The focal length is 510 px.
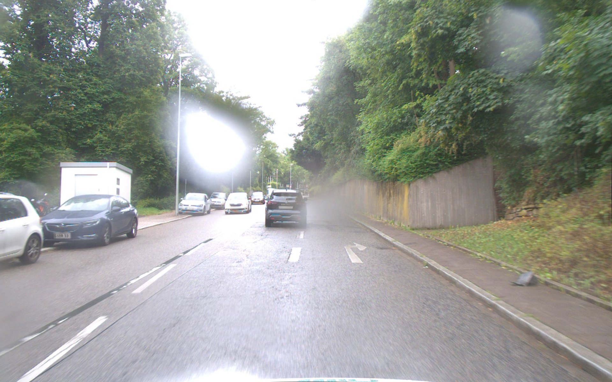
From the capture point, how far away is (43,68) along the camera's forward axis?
3284cm

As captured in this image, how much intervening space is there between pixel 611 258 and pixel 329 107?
31366 mm

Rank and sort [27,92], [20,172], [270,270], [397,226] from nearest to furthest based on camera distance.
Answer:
[270,270] < [397,226] < [20,172] < [27,92]

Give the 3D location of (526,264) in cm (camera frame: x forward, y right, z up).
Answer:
(925, 388, -130)

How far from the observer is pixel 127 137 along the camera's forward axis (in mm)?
35904

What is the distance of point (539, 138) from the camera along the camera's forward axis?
12.2 m

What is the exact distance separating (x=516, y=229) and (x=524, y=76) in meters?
4.01

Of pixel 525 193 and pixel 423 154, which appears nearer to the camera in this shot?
pixel 525 193

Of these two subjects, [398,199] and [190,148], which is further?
[190,148]

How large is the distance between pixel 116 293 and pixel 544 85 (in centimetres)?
1098

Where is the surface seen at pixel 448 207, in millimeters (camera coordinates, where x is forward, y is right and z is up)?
(19491, 5218, -696)

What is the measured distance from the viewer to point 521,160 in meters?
15.3

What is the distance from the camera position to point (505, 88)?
47.1 ft

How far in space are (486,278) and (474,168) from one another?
1159cm

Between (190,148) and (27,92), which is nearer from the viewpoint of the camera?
(27,92)

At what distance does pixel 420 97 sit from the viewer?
70.2 feet

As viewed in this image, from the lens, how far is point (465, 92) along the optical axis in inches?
598

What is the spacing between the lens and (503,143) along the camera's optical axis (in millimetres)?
16750

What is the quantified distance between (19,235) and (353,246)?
840 cm

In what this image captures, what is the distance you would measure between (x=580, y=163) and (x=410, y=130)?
10.8m

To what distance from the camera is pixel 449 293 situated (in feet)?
26.0

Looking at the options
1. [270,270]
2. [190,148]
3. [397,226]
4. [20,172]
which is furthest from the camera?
[190,148]

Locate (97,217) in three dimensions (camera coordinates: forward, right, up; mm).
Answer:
(14868, -6174, -829)
